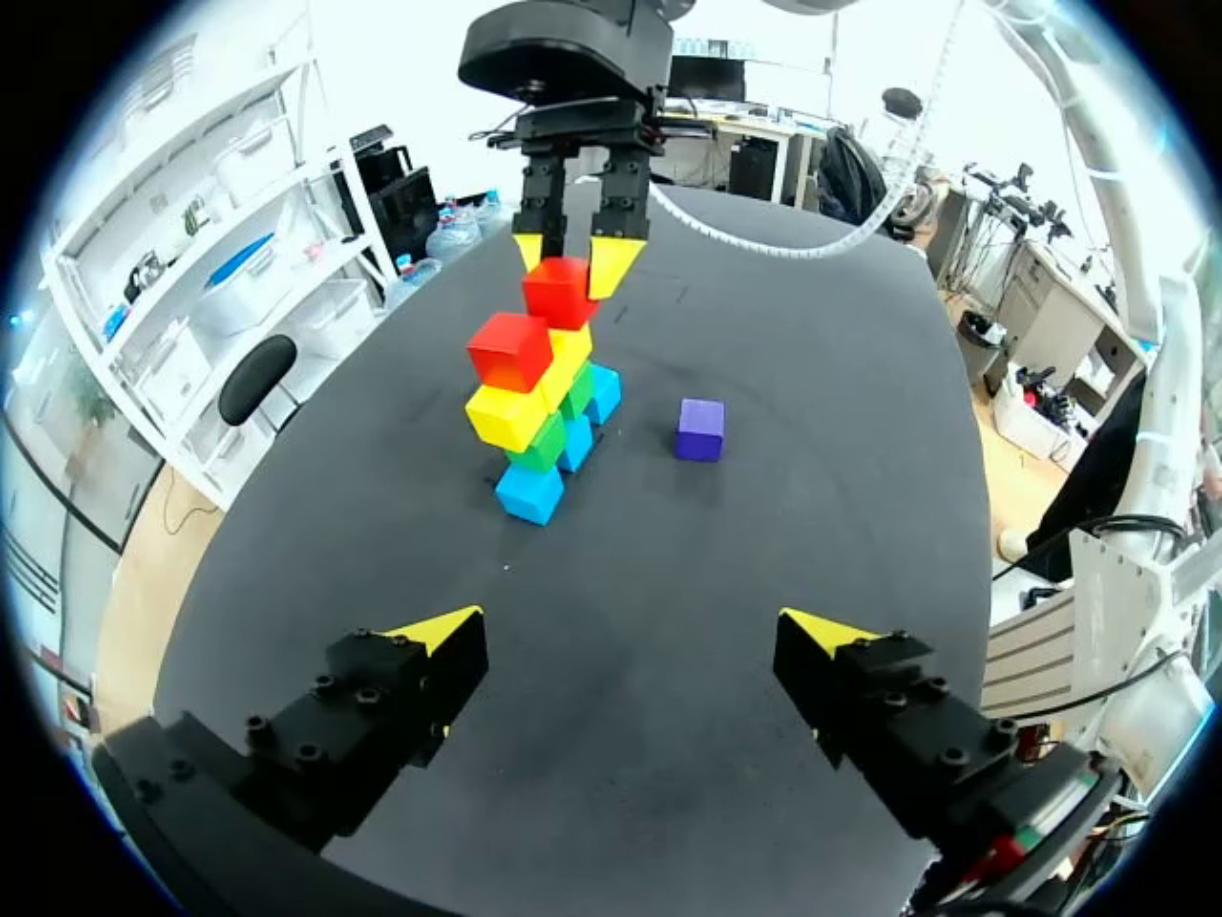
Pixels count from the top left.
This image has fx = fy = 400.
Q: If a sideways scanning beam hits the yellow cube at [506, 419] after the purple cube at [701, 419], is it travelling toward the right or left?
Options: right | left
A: left
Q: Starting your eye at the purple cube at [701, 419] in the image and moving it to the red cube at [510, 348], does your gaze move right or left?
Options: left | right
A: left
